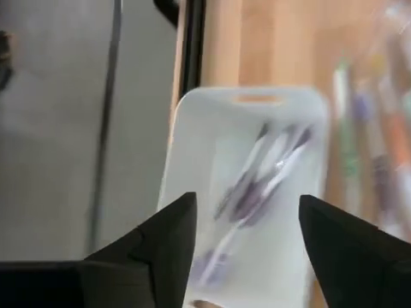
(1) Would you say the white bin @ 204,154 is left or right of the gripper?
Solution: Left
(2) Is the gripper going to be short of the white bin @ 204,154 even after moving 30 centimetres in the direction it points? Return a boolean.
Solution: False
